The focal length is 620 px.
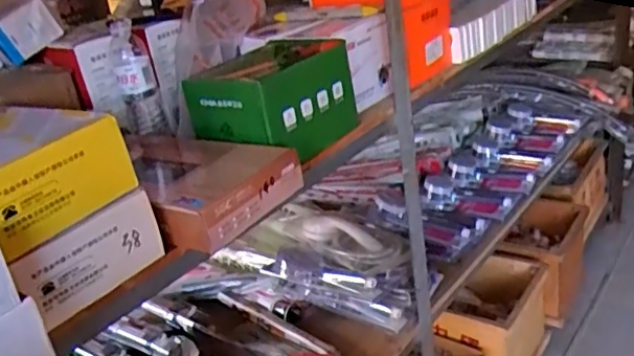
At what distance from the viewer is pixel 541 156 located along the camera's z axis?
1.92m

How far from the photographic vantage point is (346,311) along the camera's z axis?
1.31 meters

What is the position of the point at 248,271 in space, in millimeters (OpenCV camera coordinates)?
(-163, 222, 1472)

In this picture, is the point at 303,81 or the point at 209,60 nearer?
the point at 303,81

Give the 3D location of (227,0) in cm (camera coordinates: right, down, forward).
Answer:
(-14.7, -29.1, 101.8)

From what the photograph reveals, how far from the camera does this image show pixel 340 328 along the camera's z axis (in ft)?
4.29

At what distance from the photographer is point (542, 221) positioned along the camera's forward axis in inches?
81.03

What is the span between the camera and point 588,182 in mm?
2438

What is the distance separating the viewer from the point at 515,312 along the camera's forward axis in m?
1.62

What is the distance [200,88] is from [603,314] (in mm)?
1788

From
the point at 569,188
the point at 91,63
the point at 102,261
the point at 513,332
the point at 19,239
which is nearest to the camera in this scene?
the point at 19,239

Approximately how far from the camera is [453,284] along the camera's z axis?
138.7 cm

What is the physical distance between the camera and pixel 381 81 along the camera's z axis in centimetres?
112.1

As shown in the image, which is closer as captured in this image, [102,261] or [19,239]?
[19,239]

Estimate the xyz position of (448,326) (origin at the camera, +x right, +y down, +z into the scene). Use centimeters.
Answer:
(35.2, 39.7, 166.2)

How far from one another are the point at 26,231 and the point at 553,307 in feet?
5.34

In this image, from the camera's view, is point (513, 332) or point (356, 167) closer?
point (513, 332)

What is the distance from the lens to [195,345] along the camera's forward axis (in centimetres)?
119.1

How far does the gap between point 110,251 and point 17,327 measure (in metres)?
0.14

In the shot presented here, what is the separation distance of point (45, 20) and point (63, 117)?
14.82 inches

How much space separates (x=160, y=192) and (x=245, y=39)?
0.32 meters

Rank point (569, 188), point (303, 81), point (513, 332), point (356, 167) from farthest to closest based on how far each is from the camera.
point (569, 188)
point (356, 167)
point (513, 332)
point (303, 81)

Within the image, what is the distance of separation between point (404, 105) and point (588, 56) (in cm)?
175.9
